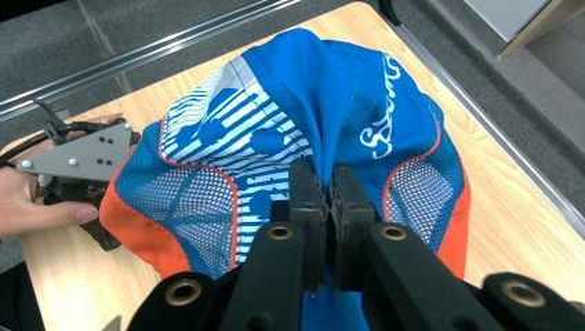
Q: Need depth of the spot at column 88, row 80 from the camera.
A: It's about 1136 mm away.
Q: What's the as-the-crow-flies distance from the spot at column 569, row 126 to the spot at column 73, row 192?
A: About 1585 mm.
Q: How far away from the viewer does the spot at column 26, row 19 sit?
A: Depth: 1223 mm.
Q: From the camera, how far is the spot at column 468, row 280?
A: Estimated at 356 mm.
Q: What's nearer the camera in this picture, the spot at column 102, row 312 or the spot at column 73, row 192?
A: The spot at column 73, row 192 is nearer.
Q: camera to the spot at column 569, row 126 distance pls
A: About 1171 mm.
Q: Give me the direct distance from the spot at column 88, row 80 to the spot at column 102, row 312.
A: Close to 1108 mm.
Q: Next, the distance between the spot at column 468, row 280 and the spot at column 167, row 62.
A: Roughly 1243 mm.
